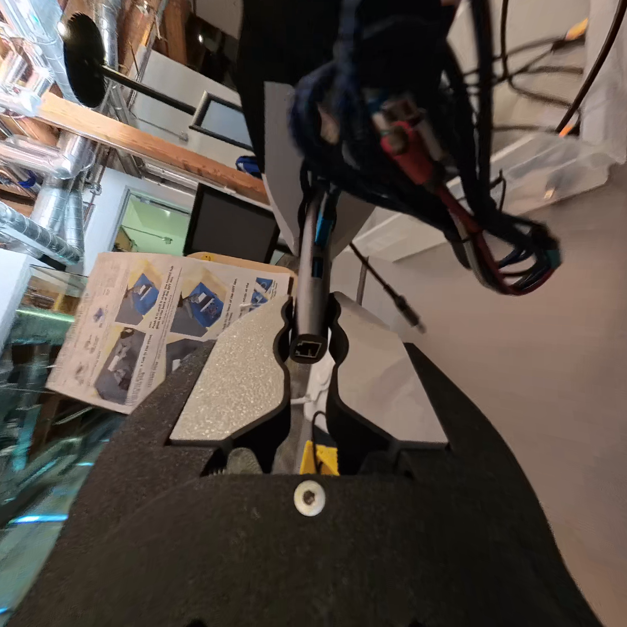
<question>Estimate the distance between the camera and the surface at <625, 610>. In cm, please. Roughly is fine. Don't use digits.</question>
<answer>sixteen centimetres</answer>
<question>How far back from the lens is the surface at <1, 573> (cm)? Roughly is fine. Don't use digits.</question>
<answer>two hundred ninety-two centimetres</answer>
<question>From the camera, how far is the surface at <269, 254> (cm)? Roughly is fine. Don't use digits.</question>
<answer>one hundred four centimetres</answer>
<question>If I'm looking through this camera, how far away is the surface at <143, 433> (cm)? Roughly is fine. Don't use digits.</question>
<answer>six centimetres</answer>
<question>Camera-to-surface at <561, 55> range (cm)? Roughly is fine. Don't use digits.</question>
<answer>twenty-seven centimetres</answer>
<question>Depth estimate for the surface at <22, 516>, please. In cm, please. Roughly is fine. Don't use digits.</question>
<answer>three hundred seventy-five centimetres</answer>
